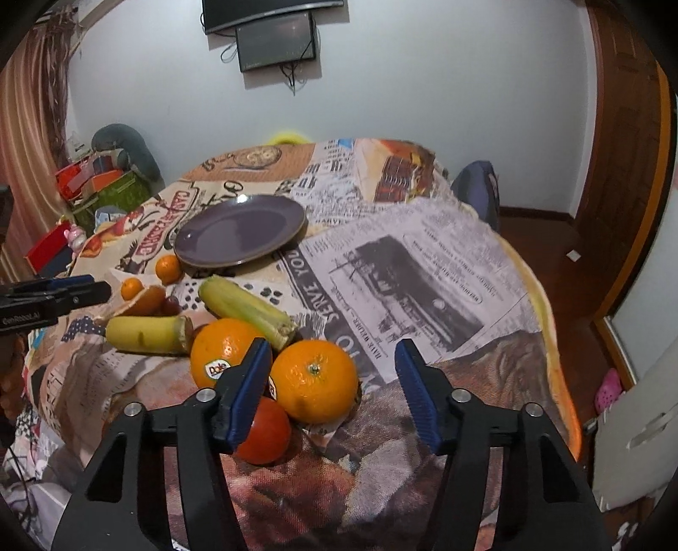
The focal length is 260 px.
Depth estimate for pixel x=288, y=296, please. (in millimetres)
Pixel x=288, y=296 sits about 270 millimetres away.
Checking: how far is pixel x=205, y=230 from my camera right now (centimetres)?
Maybe 35.7 centimetres.
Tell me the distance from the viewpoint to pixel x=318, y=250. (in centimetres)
Estimated at 32.1 centimetres.
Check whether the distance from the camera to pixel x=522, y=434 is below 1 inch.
no
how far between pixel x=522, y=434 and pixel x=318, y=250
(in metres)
My estimate is 0.290 metres.
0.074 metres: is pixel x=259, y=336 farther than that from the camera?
yes
